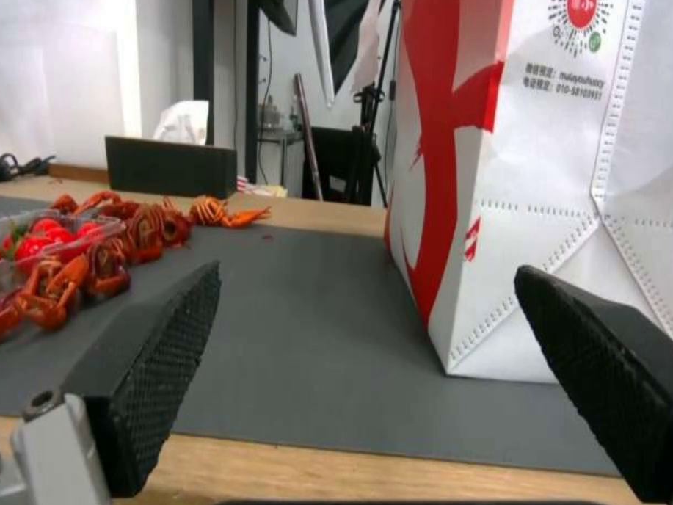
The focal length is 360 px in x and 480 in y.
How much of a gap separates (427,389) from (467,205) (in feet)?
0.303

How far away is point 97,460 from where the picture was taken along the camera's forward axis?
0.226 ft

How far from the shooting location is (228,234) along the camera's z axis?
0.504m

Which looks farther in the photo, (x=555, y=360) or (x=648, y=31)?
(x=648, y=31)

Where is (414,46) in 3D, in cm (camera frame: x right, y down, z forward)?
(7.4, -14.7, 33.9)

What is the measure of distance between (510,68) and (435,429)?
0.161 metres

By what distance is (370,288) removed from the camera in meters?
0.372

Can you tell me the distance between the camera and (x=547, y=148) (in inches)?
8.47

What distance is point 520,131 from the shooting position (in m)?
0.212

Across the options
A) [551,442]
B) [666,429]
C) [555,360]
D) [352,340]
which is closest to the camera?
[666,429]

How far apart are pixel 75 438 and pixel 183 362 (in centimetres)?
3.4

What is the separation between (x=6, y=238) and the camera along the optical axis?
33.0 cm

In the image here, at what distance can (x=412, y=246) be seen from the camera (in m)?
0.332

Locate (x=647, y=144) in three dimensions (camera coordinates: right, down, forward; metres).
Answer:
(0.191, -0.050, 0.216)

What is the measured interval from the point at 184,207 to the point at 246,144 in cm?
81.0

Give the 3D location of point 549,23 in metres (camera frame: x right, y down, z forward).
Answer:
(0.121, -0.098, 0.201)

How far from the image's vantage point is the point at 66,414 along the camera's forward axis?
2.66 inches

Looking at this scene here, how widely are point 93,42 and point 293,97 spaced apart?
2.131 m

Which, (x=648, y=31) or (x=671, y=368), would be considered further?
(x=648, y=31)

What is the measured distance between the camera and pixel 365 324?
0.990 ft

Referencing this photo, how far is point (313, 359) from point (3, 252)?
11.48 inches

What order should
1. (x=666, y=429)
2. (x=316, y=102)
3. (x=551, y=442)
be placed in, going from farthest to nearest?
1. (x=316, y=102)
2. (x=551, y=442)
3. (x=666, y=429)

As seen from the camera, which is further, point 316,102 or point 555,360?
point 316,102
